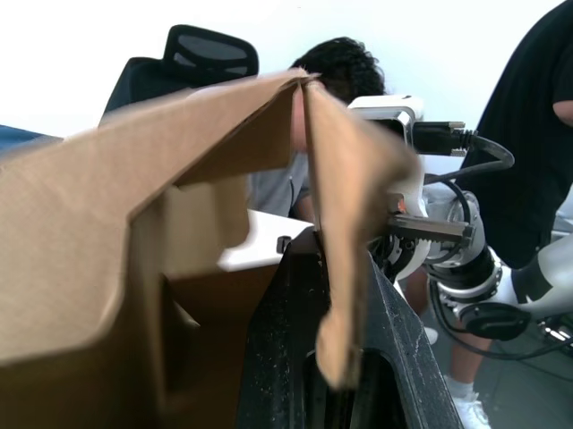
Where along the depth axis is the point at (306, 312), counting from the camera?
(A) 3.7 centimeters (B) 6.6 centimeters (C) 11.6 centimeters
B
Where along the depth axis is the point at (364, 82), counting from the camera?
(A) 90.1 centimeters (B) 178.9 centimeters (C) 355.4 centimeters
A
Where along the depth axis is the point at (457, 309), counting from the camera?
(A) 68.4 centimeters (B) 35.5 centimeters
B
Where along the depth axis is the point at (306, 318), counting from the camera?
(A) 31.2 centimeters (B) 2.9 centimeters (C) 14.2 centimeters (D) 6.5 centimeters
D
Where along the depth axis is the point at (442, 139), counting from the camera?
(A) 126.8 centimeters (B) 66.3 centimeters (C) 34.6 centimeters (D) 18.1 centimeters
D
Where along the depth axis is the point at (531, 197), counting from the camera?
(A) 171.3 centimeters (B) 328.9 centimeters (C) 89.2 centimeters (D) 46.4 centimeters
C
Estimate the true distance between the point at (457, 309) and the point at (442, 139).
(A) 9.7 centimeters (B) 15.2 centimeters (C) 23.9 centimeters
C
